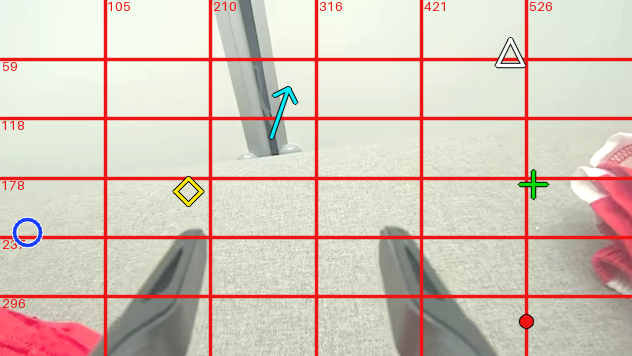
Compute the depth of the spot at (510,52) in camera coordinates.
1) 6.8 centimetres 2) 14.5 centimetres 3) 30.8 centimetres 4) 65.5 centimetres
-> 4
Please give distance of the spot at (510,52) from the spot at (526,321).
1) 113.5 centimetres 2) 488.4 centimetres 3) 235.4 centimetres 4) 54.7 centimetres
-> 4
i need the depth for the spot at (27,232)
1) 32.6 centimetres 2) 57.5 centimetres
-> 1
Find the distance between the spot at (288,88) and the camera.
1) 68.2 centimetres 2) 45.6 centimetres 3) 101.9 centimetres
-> 1
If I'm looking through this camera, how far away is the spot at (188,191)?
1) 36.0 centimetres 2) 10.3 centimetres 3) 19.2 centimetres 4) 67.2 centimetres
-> 1
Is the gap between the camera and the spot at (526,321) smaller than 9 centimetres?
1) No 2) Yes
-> 1
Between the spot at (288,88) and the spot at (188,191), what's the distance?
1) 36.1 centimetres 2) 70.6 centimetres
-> 1
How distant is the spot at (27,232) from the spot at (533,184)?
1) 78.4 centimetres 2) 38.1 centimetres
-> 2
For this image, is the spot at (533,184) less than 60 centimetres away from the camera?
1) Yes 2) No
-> 1
